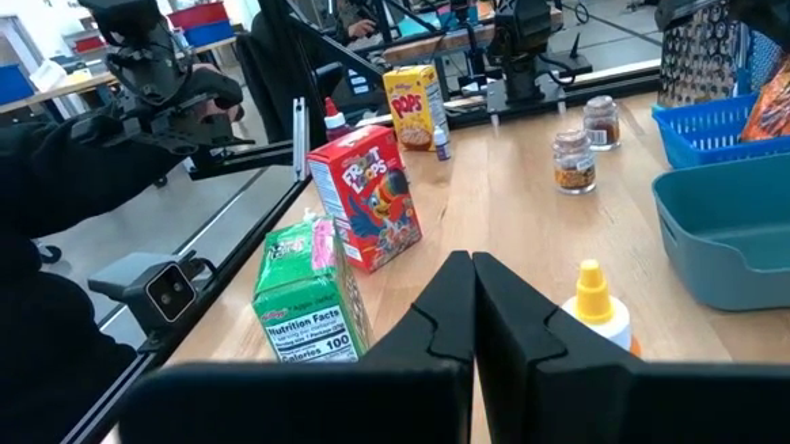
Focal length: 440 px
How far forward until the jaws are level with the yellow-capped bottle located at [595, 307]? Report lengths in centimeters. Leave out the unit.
5.3
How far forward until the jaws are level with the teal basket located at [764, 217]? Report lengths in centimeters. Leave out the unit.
21.4
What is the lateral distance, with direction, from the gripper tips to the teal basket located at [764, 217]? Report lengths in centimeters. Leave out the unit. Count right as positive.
+24.4
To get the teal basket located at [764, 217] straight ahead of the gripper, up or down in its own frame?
down
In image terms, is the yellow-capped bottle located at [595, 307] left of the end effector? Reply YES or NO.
NO.
